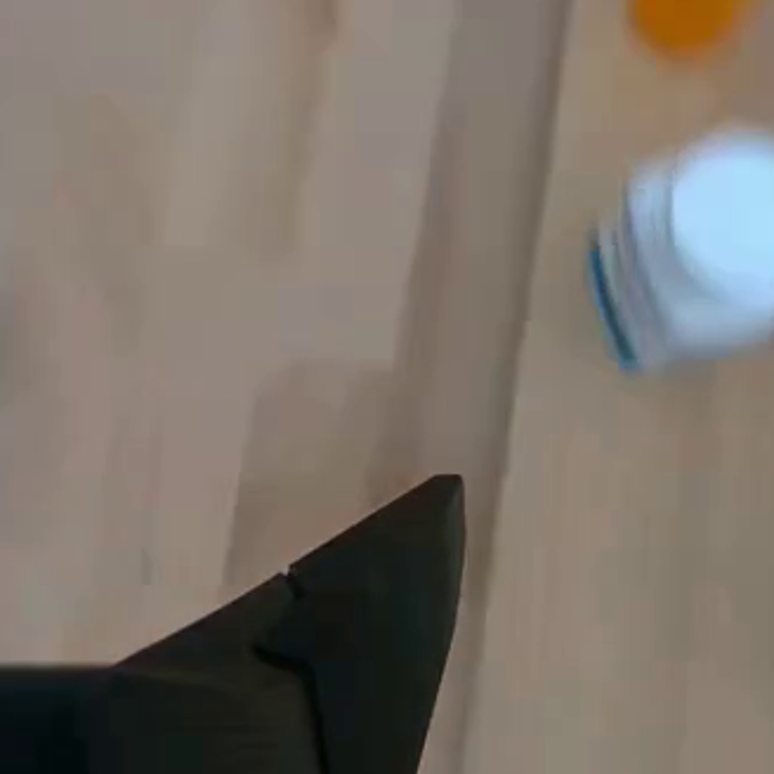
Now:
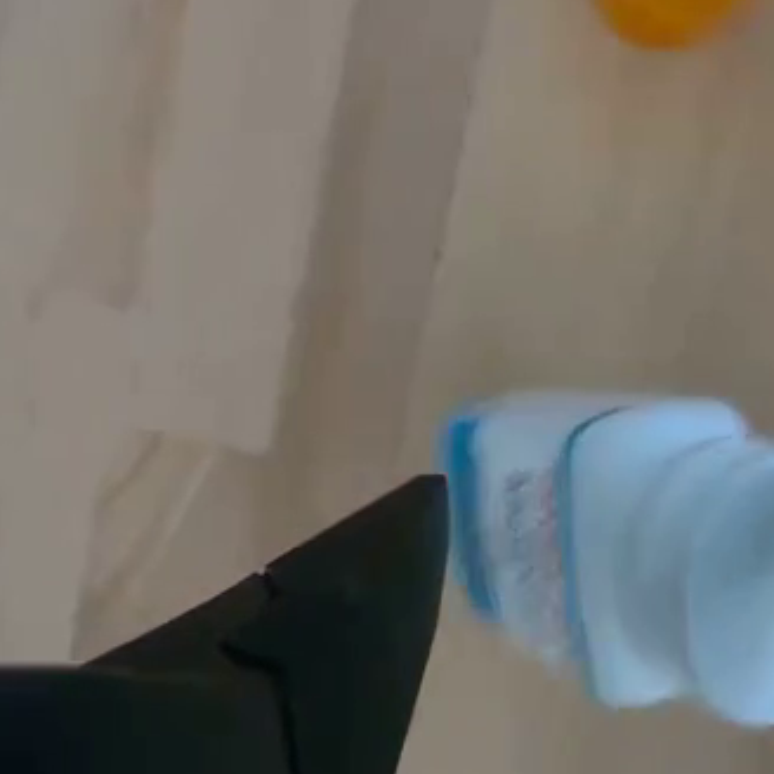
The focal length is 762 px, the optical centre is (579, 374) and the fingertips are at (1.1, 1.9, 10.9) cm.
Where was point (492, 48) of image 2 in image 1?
[569, 63]
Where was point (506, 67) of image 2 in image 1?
[579, 75]
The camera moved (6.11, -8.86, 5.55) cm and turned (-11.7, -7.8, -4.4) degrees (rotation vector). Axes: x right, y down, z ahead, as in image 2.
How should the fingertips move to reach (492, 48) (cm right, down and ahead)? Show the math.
Same point in image 1: (569, 63)
Lens distortion: small
Without the rotation = (569, 63) rotated by (11.7, 7.8, 4.4) degrees = (712, -138)
Disparity in x = 712 - 492 = 220 px
Pixels from centre = 712 - 579 = 133 px
Depth = (focal length × move right - pixels from centre × move ahead) / disparity = (762 × 6.11 - 133 × 5.55) / 220 = (4655.82 - 738.15) / 220 = 3917.67 / 220 = 17.8 cm
Right of the camera = (x - centre x) × depth / focal length = (492 - 579) × 17.8 / 762 = -2.0 cm
Down from the camera = (y - centre y) × depth / focal length = (48 - 374) × 17.8 / 762 = -7.6 cm
Offset = (right, down, depth) - fingertips = (-2.0, -7.6, 17.8) - (1.1, 1.9, 10.9) = (-3.1, -9.5, 6.9) cm
Between the fingers? no
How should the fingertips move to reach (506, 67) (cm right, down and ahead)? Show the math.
Same point in image 1: (579, 75)
Lens distortion: small
Without the rotation = (579, 75) rotated by (11.7, 7.8, 4.4) degrees = (722, -123)
Disparity in x = 722 - 506 = 216 px
Pixels from centre = 722 - 579 = 143 px
Depth = (focal length × move right - pixels from centre × move ahead) / disparity = (762 × 6.11 - 143 × 5.55) / 216 = (4655.82 - 793.65) / 216 = 3862.17 / 216 = 17.9 cm
Right of the camera = (x - centre x) × depth / focal length = (506 - 579) × 17.9 / 762 = -1.7 cm
Down from the camera = (y - centre y) × depth / focal length = (67 - 374) × 17.9 / 762 = -7.2 cm
Offset = (right, down, depth) - fingertips = (-1.7, -7.2, 17.9) - (1.1, 1.9, 10.9) = (-2.8, -9.1, 7.0) cm
Between the fingers? no
